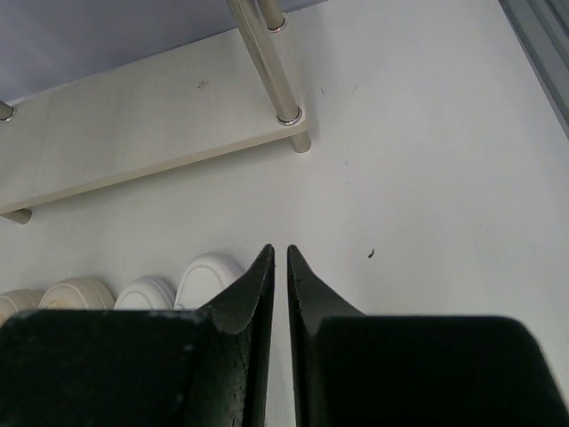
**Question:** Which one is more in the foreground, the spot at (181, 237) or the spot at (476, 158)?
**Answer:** I'd say the spot at (476, 158).

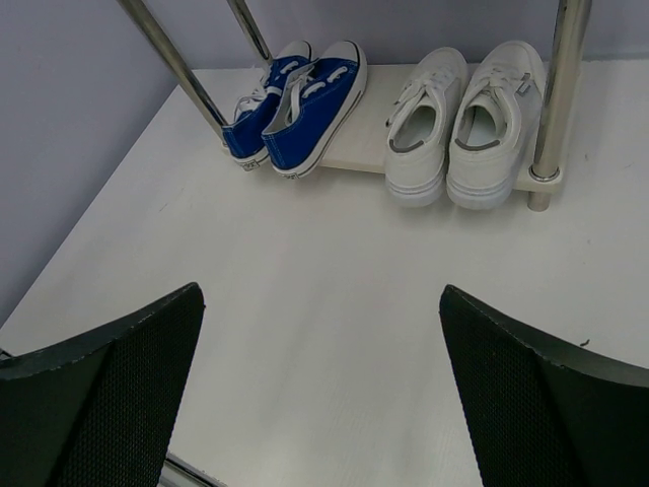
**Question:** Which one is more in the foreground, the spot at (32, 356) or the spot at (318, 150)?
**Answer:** I'd say the spot at (32, 356).

